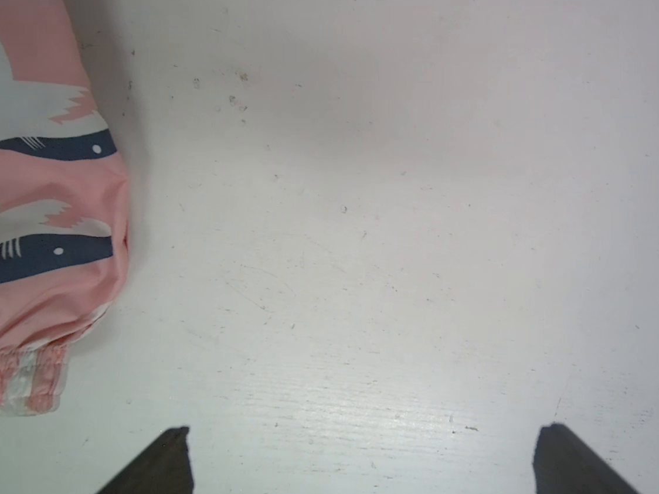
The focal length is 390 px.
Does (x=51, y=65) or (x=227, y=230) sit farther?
(x=227, y=230)

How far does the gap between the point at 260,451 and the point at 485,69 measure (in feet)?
0.916

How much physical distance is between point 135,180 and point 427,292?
0.630 ft

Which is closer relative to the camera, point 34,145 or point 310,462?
point 34,145

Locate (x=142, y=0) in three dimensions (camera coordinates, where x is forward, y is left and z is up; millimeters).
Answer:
(233, 107, 135)

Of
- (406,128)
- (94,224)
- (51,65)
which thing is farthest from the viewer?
(406,128)

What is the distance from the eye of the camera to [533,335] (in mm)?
278

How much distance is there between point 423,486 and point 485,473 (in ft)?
0.153

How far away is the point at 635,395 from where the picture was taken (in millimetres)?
293

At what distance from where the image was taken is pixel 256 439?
0.260 meters

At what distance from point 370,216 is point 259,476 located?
0.169m

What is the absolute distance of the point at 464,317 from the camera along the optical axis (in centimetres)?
27.0

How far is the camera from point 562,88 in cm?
26.5

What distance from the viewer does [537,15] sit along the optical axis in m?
0.259

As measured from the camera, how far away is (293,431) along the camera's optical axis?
26.2 cm

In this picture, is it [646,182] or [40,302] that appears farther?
[646,182]

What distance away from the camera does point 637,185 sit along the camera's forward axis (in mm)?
279

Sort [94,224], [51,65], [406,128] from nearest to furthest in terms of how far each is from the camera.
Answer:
[51,65] < [94,224] < [406,128]

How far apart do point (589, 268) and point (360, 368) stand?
0.185 m

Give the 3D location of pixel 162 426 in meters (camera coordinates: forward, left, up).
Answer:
(0.253, 0.097, -0.099)

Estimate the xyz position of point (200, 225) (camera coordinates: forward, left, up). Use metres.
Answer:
(0.246, 0.075, 0.013)

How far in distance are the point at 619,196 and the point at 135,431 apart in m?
0.362

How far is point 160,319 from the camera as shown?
24.8 cm
